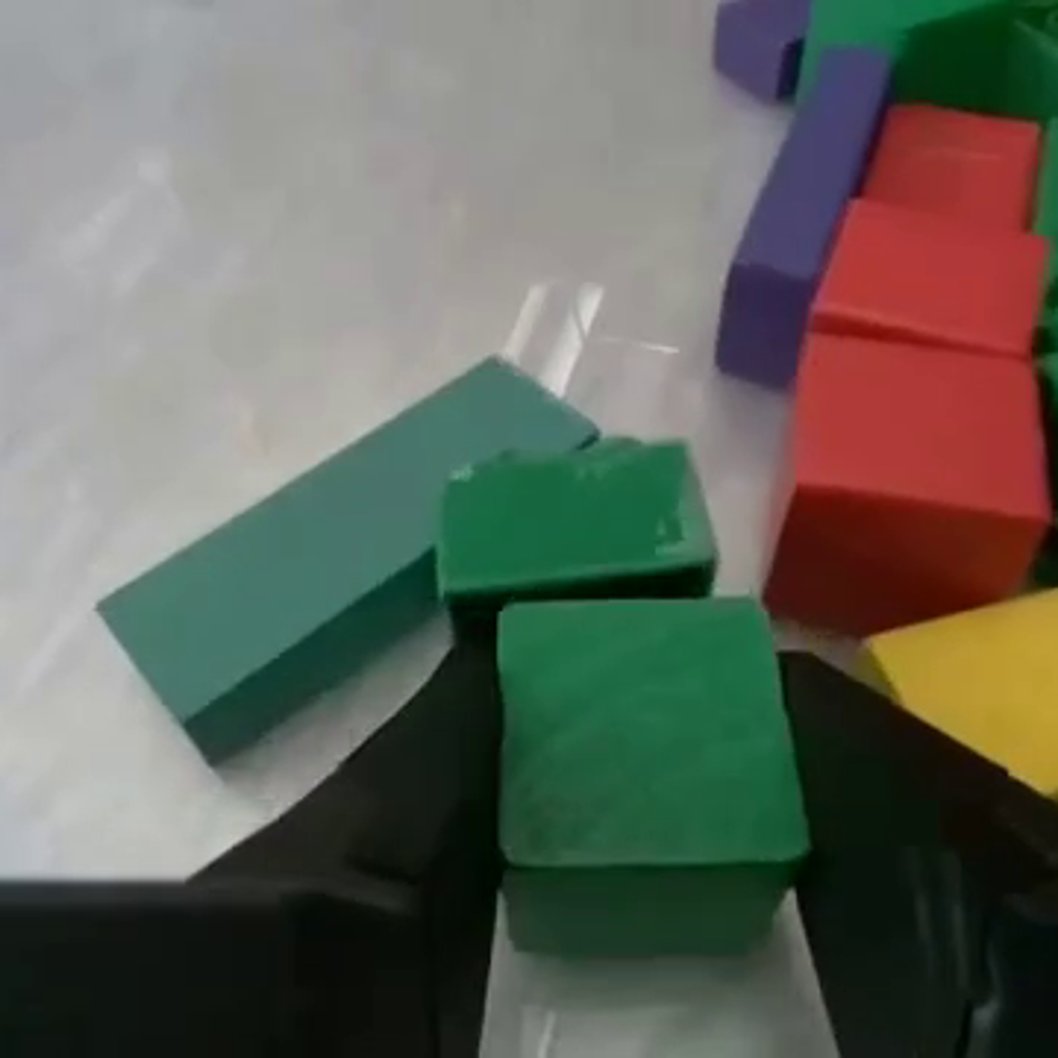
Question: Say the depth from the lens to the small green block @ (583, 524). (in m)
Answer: 0.110 metres.

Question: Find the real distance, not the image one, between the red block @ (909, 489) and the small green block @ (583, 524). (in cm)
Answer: 4.1 centimetres.

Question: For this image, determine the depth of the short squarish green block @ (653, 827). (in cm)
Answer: 8.8 centimetres.

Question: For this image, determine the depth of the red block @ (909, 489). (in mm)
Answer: 116 millimetres.

